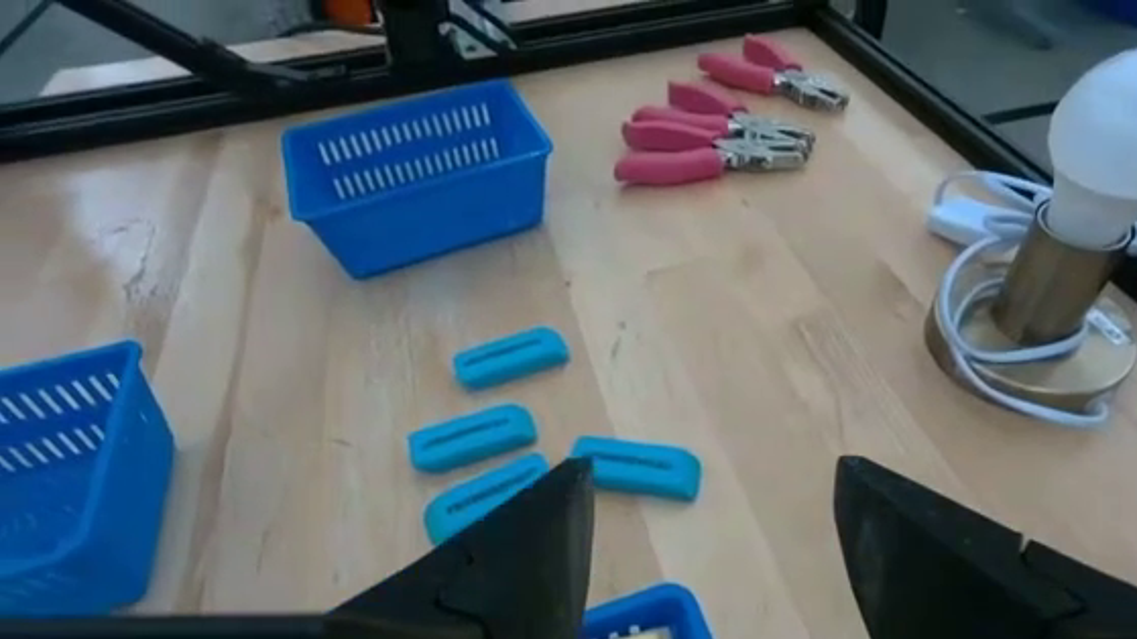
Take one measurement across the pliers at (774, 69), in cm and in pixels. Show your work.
True span ≈ 11.1 cm
Opposite edges: (712, 52), (836, 86)
Span in pixels = √((836 − 712)² + (86 − 52)²) = 129 px
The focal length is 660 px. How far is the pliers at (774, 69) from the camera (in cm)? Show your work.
Depth = focal length × true span ÷ span in pixels = 660 × 11.1 ÷ 129 = 56.8 cm
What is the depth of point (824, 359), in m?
0.345
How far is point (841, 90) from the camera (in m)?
0.519
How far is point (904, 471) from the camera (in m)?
0.297
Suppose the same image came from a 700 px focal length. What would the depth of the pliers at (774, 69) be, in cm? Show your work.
Depth = focal length × true span ÷ span in pixels = 700 × 11.1 ÷ 129 = 60.2 cm
